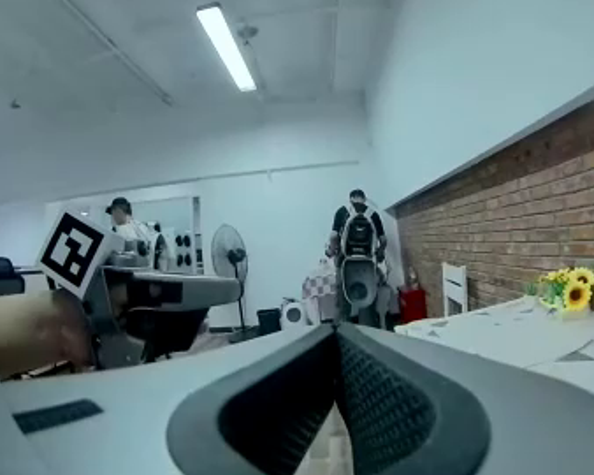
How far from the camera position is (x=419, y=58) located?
140.8 centimetres

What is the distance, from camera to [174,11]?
1967 millimetres

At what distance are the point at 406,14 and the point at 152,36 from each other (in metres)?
2.610

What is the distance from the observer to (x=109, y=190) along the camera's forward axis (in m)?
3.987

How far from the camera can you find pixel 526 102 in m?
0.629

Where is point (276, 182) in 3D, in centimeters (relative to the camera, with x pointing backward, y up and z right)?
(-359.4, 75.0, -28.6)

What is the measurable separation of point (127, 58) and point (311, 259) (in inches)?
133.46

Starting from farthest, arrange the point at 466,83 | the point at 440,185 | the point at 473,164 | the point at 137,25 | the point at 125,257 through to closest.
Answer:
the point at 137,25 > the point at 440,185 > the point at 473,164 > the point at 466,83 > the point at 125,257

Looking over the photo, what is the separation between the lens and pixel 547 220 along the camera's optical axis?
77.8cm

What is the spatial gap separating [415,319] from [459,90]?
2197 millimetres

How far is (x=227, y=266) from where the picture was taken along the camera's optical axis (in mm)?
3514

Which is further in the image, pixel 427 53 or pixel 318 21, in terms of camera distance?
pixel 318 21

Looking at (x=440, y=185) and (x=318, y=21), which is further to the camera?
(x=318, y=21)

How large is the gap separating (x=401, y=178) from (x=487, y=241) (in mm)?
1202

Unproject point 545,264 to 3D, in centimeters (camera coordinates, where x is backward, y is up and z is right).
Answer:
(-81.7, -14.9, 100.2)

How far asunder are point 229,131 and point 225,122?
16.2cm

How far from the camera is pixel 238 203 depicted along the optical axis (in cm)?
367.8

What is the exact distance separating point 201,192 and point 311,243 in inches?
69.06

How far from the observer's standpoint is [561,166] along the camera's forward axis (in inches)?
25.80

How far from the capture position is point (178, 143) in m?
3.822

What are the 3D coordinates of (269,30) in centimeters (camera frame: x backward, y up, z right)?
(-224.9, 207.9, -34.6)

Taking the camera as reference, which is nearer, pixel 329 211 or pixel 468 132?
pixel 468 132

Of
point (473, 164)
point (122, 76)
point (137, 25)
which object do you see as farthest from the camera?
point (122, 76)
